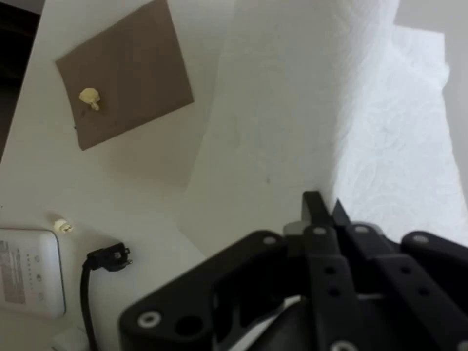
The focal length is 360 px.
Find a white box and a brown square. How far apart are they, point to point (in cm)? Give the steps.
White box: pixel (28, 273), depth ≈ 46.8 cm
Brown square: pixel (133, 73), depth ≈ 36.1 cm
Offset in the image plane ≈ 28.8 cm
Depth offset = 46.8 - 36.1 = 10.7 cm
Distance = √(offset in the image plane² + depth offset²) = √(28.8² + 10.7²) = 30.7 cm
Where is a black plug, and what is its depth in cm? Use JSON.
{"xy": [109, 257], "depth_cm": 38.0}
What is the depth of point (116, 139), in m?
0.381
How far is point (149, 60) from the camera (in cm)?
34.9
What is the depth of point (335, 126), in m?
0.160
